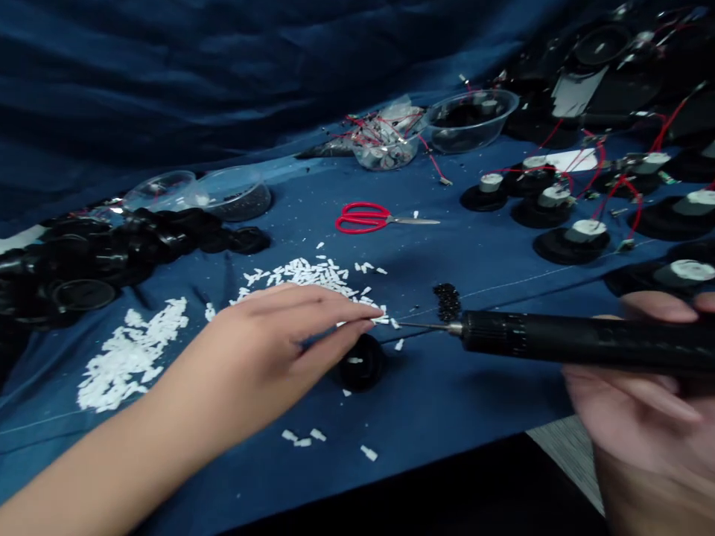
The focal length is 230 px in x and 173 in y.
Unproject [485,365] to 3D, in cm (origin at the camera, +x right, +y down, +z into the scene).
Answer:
(11.1, 11.2, 20.5)

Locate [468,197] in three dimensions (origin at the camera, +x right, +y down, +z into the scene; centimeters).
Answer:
(15.5, -13.1, 32.7)

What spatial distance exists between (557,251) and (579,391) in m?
0.173

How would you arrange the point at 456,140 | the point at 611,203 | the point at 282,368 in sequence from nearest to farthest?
the point at 282,368
the point at 611,203
the point at 456,140

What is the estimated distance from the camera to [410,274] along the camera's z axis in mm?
278

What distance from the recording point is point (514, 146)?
0.380 metres

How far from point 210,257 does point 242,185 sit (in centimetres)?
23.4

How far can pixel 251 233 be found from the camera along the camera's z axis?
35.5 cm

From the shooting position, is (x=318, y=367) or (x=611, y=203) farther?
(x=611, y=203)

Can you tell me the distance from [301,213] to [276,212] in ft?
0.152

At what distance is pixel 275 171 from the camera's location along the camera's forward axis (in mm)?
487

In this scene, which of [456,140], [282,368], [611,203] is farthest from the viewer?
[456,140]

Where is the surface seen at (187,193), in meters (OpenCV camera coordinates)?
(-0.356, -0.209, 0.485)

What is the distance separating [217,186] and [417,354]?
552mm

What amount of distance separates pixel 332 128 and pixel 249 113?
5.69 inches

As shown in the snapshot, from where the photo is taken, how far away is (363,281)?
283 mm

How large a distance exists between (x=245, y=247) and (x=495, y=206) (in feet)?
1.179

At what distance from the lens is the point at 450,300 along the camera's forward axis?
24.6cm

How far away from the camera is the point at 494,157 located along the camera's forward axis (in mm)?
376

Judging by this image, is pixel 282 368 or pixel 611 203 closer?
pixel 282 368

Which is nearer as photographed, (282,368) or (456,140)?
(282,368)

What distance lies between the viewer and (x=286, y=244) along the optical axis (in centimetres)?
34.8

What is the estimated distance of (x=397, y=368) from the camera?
0.215 m
